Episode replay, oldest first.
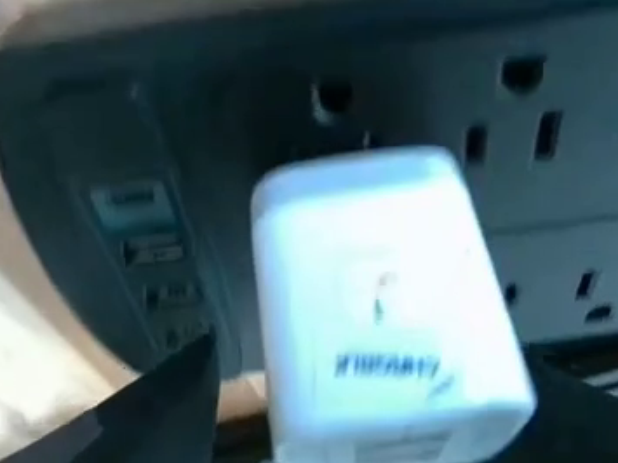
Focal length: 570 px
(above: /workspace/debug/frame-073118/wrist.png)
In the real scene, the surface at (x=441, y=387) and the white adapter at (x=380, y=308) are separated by 1.2 cm, point to point.
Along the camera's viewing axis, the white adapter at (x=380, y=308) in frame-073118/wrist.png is 7.2 cm out.
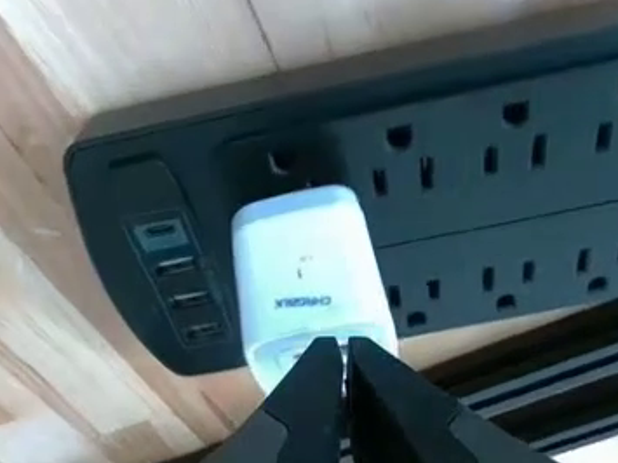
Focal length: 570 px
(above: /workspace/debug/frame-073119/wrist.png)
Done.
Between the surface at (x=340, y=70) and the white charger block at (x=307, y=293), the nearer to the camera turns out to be the white charger block at (x=307, y=293).
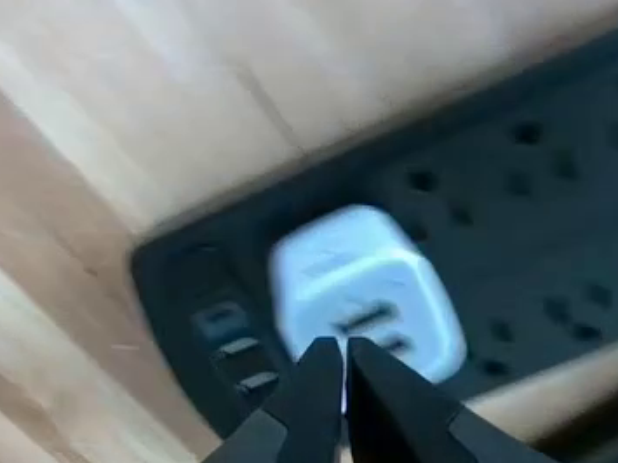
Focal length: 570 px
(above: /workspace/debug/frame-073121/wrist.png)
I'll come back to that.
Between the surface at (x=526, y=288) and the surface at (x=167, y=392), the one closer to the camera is the surface at (x=526, y=288).
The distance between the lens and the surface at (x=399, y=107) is 18.7 cm.
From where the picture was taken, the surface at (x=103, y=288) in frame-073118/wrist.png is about 12.1 cm away.
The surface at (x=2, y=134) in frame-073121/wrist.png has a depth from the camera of 17.8 cm.
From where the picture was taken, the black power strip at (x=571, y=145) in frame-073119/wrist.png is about 16.1 cm away.
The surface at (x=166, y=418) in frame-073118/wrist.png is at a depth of 6.9 cm.
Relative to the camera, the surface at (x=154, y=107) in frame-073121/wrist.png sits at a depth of 18.0 cm.
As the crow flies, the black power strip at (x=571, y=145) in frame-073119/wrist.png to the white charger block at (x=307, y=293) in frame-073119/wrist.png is 8.8 cm.
